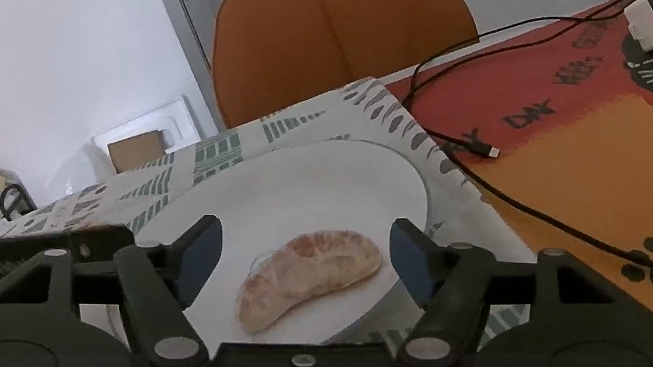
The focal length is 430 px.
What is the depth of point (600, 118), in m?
0.289
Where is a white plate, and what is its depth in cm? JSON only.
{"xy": [277, 198], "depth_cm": 31.9}
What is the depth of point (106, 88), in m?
1.668
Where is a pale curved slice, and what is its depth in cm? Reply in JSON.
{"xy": [315, 265], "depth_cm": 23.2}
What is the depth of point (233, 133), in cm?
52.3
